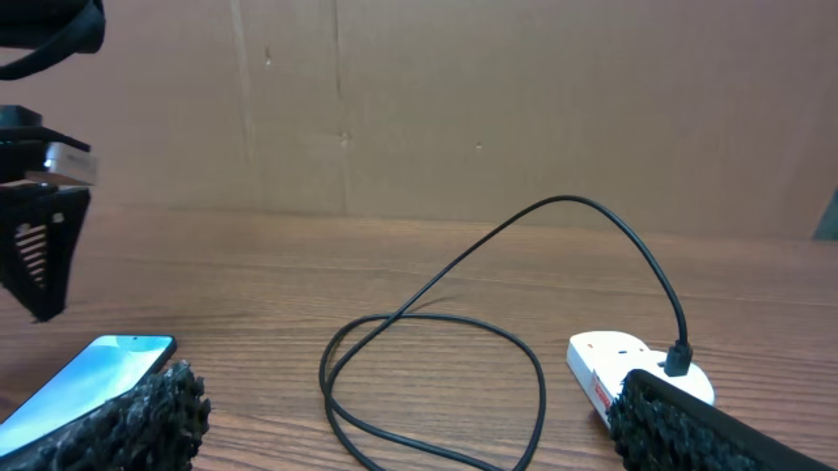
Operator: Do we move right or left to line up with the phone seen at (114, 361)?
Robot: left
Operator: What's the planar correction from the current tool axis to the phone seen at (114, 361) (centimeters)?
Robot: 25.1 to the left / 17.1 down
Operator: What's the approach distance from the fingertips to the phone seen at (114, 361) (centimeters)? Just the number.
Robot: 20.0
